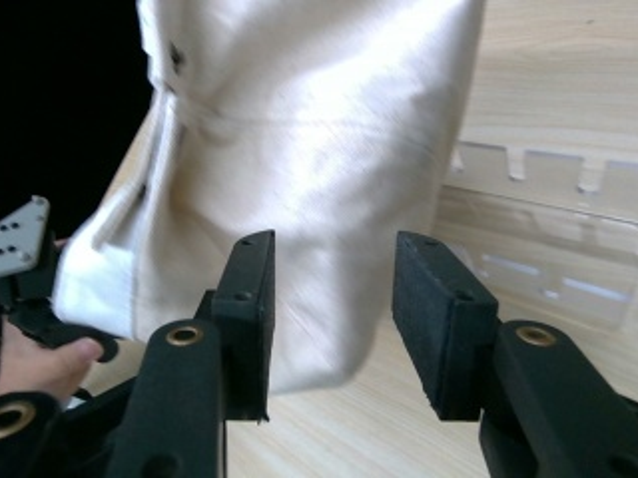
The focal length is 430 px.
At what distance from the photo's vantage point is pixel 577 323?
0.261 meters

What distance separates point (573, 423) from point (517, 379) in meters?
0.010

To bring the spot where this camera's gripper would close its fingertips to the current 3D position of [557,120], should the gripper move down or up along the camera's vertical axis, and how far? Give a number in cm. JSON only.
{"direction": "up", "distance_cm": 9.0}

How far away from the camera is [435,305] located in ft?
0.270

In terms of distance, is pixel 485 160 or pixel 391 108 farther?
pixel 485 160

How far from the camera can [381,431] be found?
0.967 ft

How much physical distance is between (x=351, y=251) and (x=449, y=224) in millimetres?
173

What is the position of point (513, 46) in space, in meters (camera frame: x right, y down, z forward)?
(0.153, -0.152, 0.347)

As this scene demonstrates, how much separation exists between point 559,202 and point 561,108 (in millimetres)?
72

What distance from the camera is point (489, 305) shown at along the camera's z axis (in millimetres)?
75

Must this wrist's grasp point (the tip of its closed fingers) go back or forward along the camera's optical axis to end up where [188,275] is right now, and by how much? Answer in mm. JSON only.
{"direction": "forward", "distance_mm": 73}

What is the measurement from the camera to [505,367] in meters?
0.069

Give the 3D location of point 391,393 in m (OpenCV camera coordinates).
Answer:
(0.050, 0.106, 0.301)

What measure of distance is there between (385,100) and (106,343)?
25.4 cm

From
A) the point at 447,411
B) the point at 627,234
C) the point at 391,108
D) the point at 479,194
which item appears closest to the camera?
the point at 447,411

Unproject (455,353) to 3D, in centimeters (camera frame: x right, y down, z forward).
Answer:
(2.4, 2.0, 7.8)

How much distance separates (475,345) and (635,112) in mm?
292

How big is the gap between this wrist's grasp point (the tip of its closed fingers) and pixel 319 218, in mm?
59

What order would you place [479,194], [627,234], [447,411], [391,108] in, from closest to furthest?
[447,411] < [391,108] < [627,234] < [479,194]

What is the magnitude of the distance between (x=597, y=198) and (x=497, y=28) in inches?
6.65

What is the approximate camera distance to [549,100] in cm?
31.8

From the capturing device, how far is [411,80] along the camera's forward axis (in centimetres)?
15.9

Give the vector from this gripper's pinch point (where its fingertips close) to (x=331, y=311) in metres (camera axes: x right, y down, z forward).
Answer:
(0.002, 0.022, 0.059)

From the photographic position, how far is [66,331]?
0.922 feet

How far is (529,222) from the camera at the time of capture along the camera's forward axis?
295mm

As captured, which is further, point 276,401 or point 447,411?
point 276,401

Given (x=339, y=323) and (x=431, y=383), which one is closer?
(x=431, y=383)
